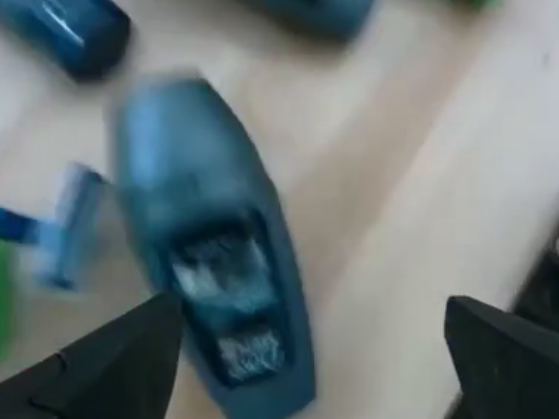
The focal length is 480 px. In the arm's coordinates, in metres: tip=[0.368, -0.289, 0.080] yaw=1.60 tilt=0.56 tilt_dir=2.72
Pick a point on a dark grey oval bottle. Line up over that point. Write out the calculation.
Dark grey oval bottle: pixel (216, 278)
Going straight down, the gripper lands at: (282, 312)
Offset right in the image: about -0.019 m
Offset up in the image: about 0.010 m
Image right, in the arm's axes = (cos(yaw), sin(yaw)) = (cos(1.60), sin(1.60)) = (-0.029, 1.000)
Image up, in the arm's axes = (-sin(yaw), cos(yaw)) = (-1.000, -0.029)
Move = offset right * image right + offset up * image up = -0.019 * (-0.029, 1.000) + 0.010 * (-1.000, -0.029) = (-0.009, -0.019) m
Goal = tip + move = (0.368, -0.289) + (-0.009, -0.019) = (0.359, -0.308) m
Length of the move = sqrt((-0.009)^2 + (-0.019)^2) = 0.021 m
Lined up before moving (within 0.02 m)? 0.021 >= 0.02, so no
